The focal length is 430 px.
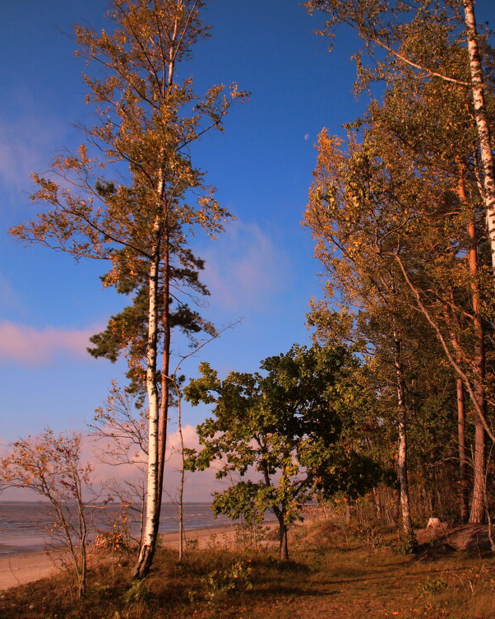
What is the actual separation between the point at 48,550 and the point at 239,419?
18.1ft

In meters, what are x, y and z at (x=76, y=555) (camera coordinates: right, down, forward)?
(-3.83, 5.51, 9.62)

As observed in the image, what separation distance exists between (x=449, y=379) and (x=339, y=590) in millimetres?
12676

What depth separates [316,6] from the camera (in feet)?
29.3

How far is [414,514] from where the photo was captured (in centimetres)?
2192

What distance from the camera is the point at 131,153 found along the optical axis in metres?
11.1

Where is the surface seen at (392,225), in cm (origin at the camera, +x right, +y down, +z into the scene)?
(303, -174, 886)

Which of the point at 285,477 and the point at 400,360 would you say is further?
the point at 400,360

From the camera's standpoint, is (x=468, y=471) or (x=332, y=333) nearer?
(x=332, y=333)

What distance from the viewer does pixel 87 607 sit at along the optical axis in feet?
27.0

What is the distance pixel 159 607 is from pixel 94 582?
5.73ft

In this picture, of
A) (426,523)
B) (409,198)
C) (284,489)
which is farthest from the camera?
(426,523)

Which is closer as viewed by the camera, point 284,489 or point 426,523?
point 284,489

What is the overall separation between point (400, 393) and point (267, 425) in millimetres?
7467

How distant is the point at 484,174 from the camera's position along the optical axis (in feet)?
24.9

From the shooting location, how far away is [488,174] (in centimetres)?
743

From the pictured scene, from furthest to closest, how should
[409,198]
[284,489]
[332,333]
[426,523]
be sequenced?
1. [426,523]
2. [332,333]
3. [284,489]
4. [409,198]

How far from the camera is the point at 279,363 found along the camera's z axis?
43.0 feet

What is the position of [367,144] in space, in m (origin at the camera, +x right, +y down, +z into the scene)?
(2.27, -3.11, 7.99)

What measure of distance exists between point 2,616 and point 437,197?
13.5 meters

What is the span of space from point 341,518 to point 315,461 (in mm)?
14382

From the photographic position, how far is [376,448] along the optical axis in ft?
70.5

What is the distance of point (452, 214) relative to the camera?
12.5m
